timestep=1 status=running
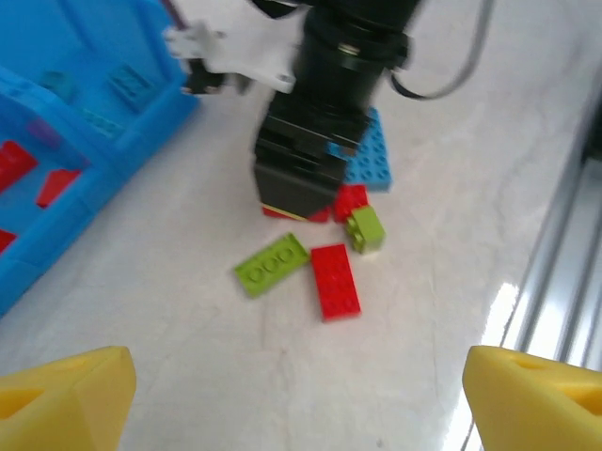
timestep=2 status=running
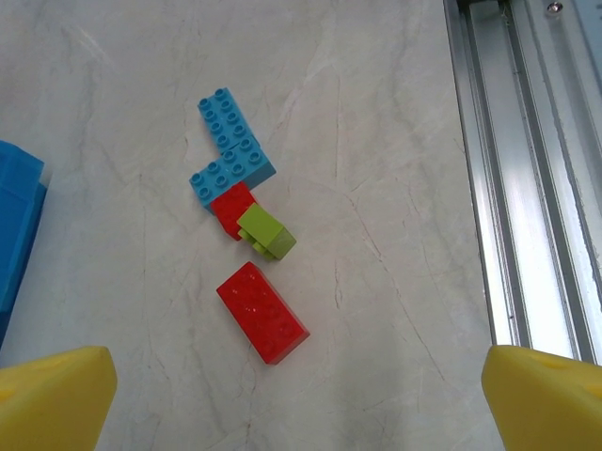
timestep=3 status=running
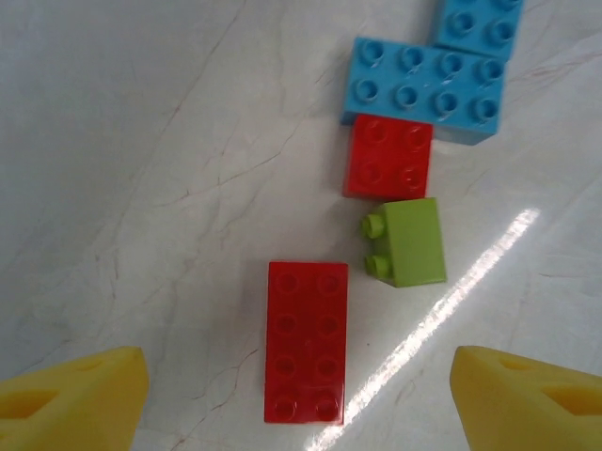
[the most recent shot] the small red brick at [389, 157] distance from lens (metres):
0.148
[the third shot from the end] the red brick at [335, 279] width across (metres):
0.032
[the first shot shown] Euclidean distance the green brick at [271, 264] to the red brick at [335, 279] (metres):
0.060
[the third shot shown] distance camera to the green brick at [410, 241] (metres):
0.134
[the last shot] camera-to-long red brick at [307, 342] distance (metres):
0.145
